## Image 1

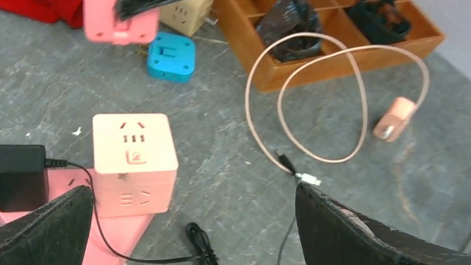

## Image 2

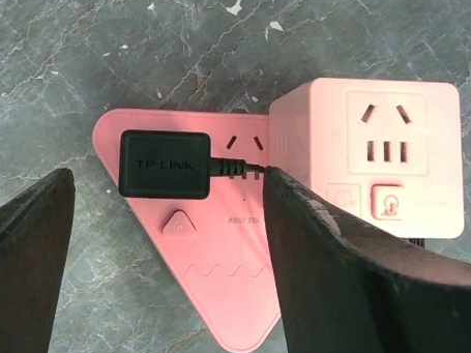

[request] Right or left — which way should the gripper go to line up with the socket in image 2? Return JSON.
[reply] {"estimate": "right"}
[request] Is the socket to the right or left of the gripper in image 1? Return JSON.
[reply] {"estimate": "left"}
